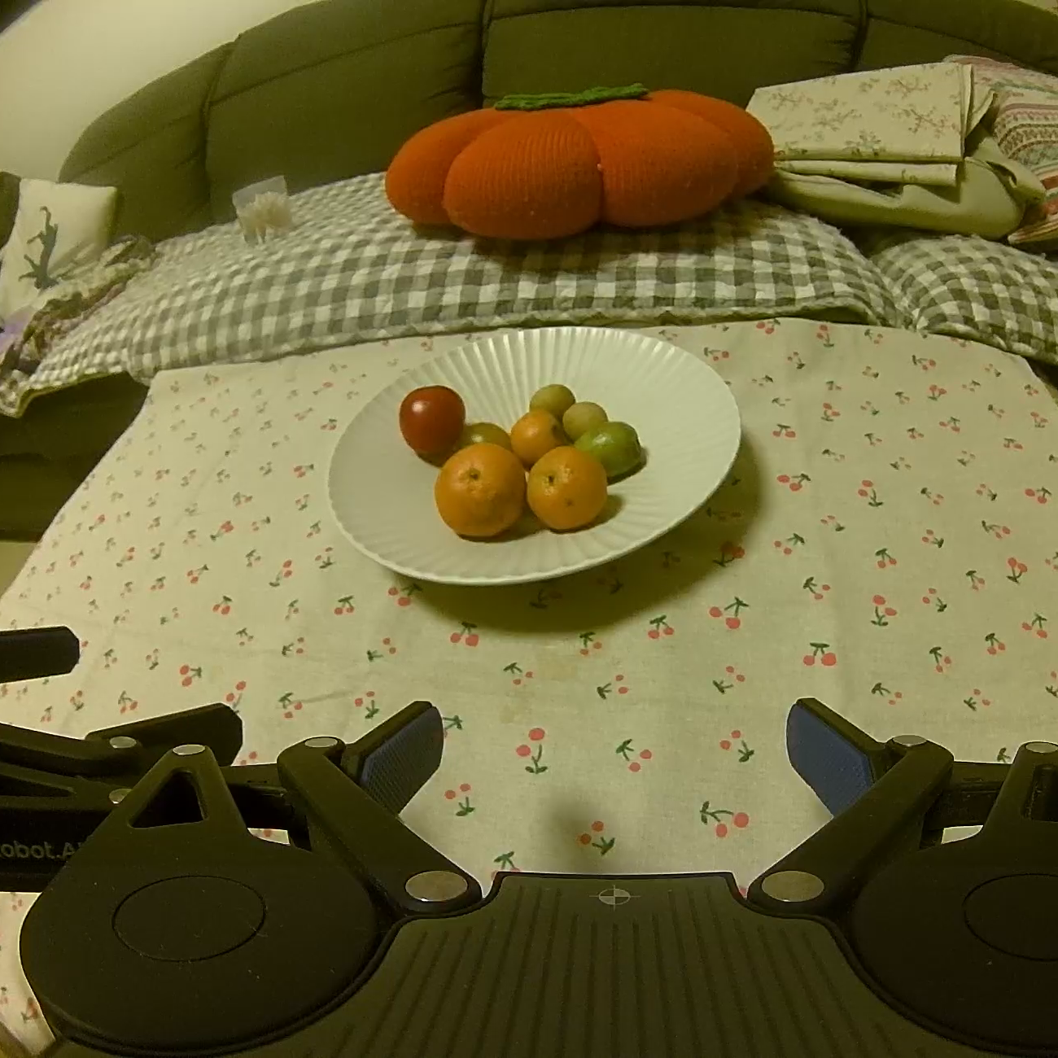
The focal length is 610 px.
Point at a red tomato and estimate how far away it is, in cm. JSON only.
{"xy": [432, 415], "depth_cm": 30.4}
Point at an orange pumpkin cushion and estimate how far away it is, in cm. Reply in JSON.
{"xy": [575, 163], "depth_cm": 38.4}
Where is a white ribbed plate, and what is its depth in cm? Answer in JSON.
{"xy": [681, 391], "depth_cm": 32.4}
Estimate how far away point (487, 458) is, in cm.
25.8
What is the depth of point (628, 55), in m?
0.673
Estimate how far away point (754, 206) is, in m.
0.515
